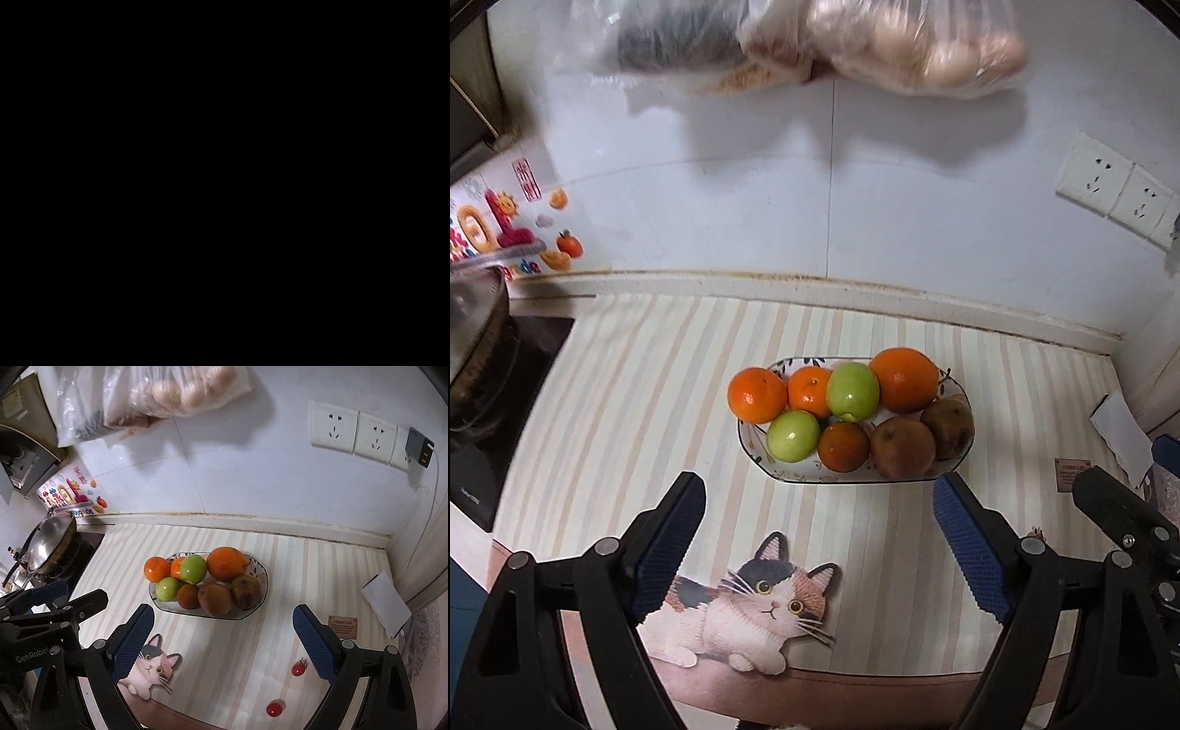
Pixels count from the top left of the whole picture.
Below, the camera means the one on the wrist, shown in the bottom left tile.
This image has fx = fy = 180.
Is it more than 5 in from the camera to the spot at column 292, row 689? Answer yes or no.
yes

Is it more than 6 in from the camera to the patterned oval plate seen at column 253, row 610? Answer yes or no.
yes

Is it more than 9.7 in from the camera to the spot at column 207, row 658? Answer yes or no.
yes

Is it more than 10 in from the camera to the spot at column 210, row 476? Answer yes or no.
yes

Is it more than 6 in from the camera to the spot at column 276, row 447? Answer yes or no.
yes

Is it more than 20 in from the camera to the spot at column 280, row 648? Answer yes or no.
no

